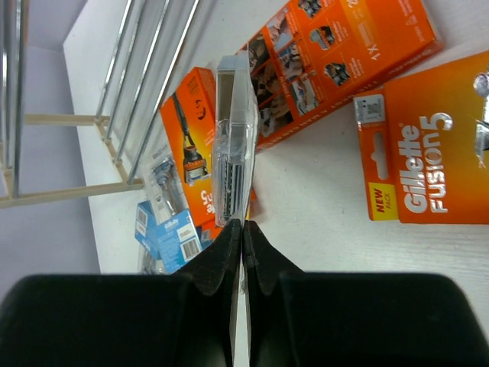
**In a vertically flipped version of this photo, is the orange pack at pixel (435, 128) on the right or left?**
Right

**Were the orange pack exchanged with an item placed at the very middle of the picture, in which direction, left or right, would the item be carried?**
Right

